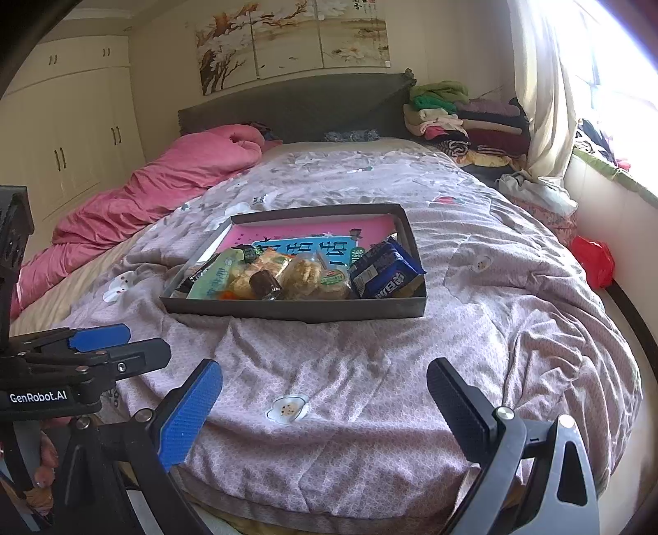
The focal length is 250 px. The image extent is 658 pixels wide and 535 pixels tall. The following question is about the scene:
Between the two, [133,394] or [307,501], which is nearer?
[307,501]

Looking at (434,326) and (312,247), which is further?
(312,247)

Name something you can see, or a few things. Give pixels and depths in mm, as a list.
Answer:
- blue biscuit pack (386, 270): 226 mm
- dark shallow tray (296, 309): 234 mm

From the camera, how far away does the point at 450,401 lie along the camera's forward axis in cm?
8.2

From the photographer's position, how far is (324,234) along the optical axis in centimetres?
37.9

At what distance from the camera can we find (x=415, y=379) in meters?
0.182

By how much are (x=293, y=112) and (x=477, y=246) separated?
2059mm

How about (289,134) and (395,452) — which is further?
(289,134)

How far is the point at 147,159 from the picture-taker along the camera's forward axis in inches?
81.25

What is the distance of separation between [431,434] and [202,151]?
96.7 cm

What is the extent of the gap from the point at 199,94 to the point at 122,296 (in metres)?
2.551

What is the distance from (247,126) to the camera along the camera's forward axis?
46.20 inches

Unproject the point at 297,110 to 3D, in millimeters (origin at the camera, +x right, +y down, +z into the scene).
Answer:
(-236, -1462, 1708)

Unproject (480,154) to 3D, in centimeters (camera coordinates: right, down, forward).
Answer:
(102.1, -88.0, 126.7)

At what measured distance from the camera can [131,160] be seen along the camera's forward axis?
1886 mm

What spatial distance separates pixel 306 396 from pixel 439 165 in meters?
0.935

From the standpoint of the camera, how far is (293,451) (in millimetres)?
153

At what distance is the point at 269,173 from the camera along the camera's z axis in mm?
799
